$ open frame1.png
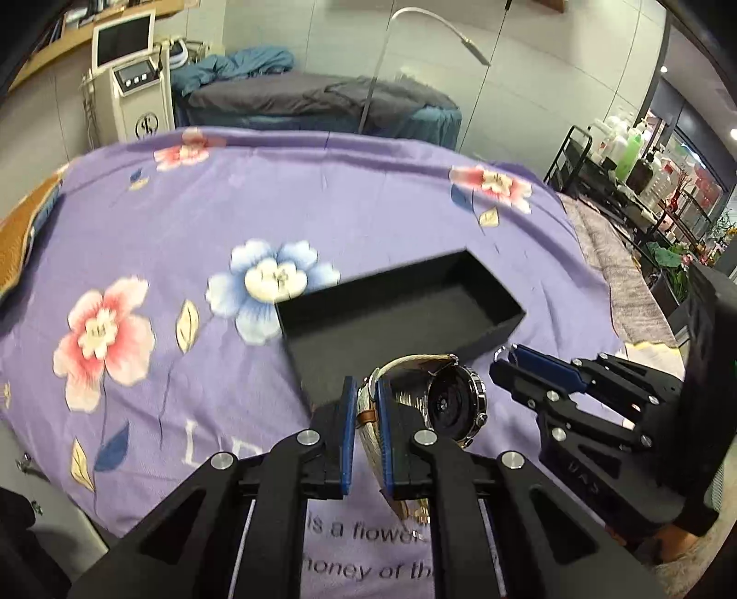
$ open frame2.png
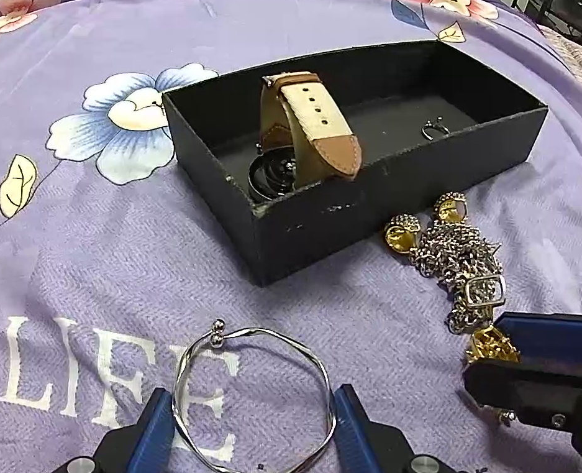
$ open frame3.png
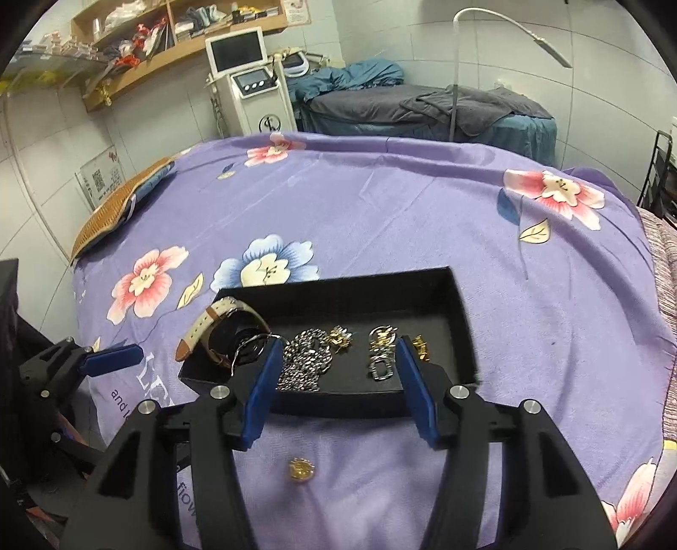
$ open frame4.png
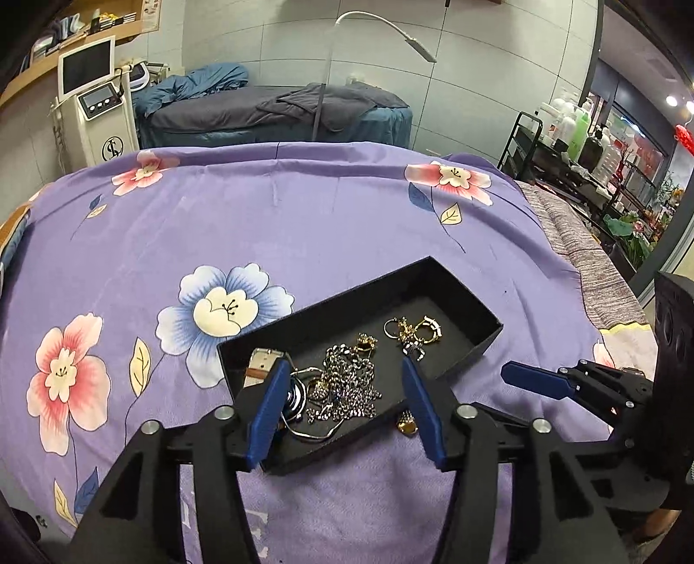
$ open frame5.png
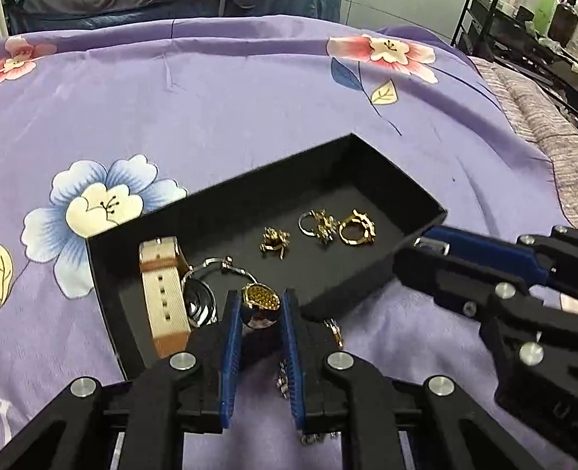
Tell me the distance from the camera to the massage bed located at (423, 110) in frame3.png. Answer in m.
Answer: 0.718m.
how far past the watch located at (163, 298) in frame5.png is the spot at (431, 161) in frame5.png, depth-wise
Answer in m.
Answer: 0.145m.
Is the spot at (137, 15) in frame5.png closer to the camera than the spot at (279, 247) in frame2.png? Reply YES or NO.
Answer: NO.
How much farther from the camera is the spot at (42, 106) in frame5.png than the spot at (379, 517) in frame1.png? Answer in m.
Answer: 0.139m.
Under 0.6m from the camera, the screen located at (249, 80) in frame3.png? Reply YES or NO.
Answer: NO.
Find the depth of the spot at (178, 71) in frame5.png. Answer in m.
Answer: 0.358m.
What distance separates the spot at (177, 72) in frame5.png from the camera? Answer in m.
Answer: 0.355m.
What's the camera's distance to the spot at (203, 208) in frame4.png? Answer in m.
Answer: 0.334m.
